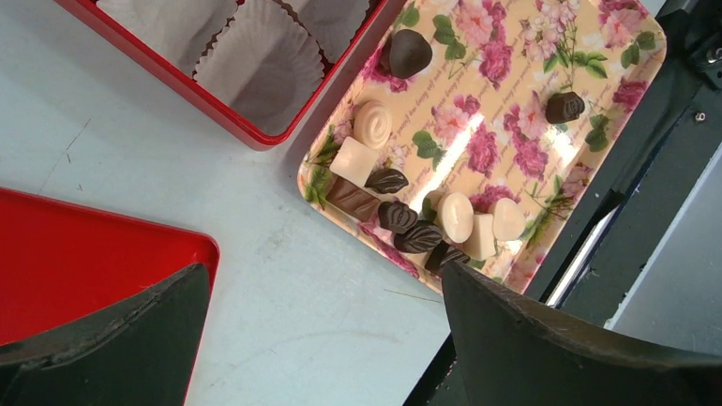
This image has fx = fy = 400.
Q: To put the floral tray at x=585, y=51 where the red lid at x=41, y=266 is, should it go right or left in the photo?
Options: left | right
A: left
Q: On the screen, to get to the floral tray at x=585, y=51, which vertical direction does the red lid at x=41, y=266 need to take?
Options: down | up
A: up
